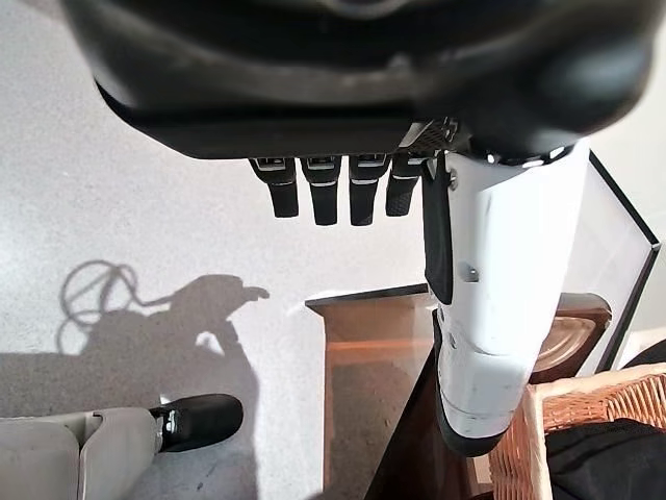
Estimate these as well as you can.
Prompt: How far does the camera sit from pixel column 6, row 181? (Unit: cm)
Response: Estimated at 47.8 cm.

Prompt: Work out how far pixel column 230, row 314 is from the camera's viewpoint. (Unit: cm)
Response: The camera is 55.4 cm from pixel column 230, row 314.

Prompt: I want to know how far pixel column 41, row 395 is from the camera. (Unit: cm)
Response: I'd say 41.6 cm.

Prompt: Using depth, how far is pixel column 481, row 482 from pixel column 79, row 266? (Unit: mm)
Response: ~814 mm

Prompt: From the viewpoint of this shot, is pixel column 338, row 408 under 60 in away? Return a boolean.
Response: True

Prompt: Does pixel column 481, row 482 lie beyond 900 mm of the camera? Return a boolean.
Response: False

